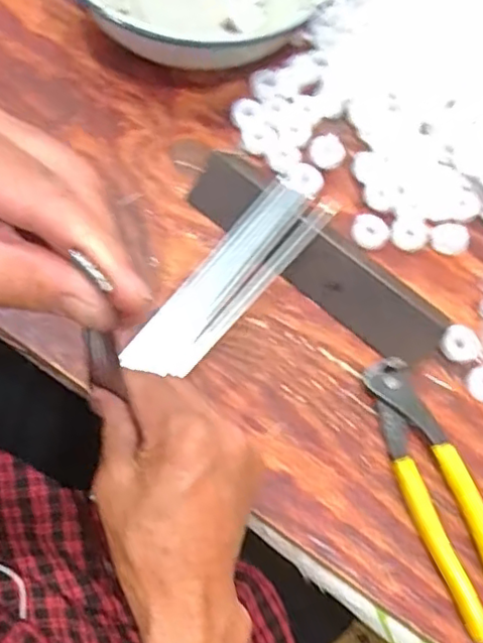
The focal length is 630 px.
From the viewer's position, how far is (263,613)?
481 mm

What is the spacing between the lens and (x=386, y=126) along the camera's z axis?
48.4cm

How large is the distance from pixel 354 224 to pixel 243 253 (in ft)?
0.291

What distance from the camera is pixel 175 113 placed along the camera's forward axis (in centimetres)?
47.8

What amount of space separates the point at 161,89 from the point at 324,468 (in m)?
0.302

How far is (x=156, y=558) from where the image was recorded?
0.275 metres

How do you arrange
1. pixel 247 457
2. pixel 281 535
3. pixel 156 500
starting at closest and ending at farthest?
pixel 156 500, pixel 247 457, pixel 281 535

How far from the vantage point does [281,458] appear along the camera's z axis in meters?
0.381

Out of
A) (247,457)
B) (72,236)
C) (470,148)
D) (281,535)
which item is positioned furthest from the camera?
(470,148)

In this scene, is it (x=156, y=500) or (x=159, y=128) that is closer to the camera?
(x=156, y=500)

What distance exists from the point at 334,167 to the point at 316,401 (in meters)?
0.179

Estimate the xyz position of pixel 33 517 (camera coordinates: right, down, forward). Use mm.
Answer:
(-161, 152, 469)

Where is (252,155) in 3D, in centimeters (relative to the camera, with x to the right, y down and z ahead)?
(0.7, -11.9, 46.7)

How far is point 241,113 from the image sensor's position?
1.547 feet

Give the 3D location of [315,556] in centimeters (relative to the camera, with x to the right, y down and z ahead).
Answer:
(4.4, 14.2, 37.3)

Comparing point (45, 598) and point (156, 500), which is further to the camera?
point (45, 598)

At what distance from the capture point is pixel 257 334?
413mm

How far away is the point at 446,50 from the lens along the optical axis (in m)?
0.494

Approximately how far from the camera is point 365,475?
38.8 cm

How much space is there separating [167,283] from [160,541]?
18.7cm

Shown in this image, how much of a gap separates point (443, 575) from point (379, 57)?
370mm

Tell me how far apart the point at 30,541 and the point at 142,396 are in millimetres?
223

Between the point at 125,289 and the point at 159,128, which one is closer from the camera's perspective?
the point at 125,289
